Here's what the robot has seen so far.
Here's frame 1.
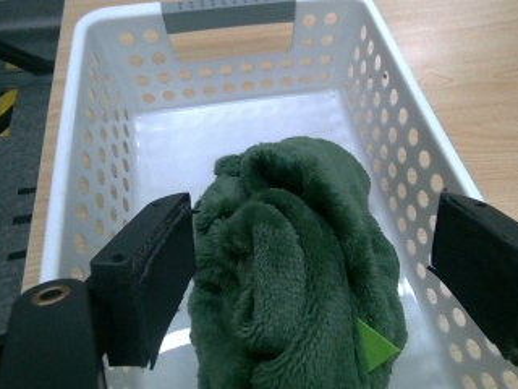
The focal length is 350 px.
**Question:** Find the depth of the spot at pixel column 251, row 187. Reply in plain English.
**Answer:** I'd say 5.8 inches.

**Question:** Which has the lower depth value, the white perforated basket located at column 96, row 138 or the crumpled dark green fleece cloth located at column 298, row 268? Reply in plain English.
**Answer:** The closer one is the crumpled dark green fleece cloth.

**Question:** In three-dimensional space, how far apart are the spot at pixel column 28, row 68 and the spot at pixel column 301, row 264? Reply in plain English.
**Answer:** About 51.8 inches, straight-line.

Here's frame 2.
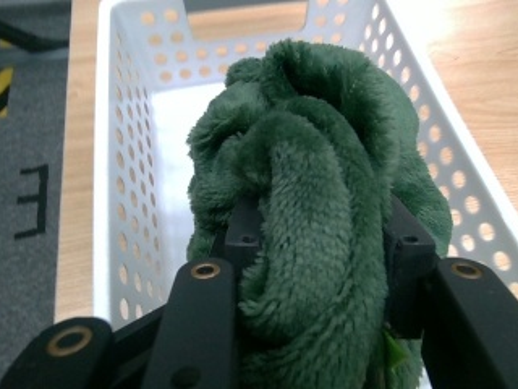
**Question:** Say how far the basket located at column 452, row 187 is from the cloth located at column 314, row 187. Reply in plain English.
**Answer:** ~5.3 inches

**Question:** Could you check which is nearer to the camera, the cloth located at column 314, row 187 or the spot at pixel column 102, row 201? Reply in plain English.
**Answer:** The nearer one is the cloth located at column 314, row 187.

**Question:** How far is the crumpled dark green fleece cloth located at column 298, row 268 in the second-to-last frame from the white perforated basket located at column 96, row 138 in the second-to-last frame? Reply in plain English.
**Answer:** 5.3 inches or so.

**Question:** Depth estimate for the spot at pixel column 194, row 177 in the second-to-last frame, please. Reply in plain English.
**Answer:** Depth: 9.2 inches.

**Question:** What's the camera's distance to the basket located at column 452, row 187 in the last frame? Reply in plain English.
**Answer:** 6.8 inches, roughly.

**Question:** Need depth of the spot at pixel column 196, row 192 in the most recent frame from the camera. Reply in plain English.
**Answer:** Roughly 4.0 inches from the viewpoint.

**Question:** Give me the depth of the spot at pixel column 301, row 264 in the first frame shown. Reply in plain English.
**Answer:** Depth: 4.3 inches.

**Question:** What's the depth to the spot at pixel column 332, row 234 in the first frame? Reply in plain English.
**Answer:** 4.9 inches or so.

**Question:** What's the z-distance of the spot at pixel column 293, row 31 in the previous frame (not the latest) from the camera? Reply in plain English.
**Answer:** I'd estimate 8.9 inches.

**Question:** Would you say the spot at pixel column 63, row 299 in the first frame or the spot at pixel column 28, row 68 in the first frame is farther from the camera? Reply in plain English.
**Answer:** The spot at pixel column 28, row 68 in the first frame, it's more distant.

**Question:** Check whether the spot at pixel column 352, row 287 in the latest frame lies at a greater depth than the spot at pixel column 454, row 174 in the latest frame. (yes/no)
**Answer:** no

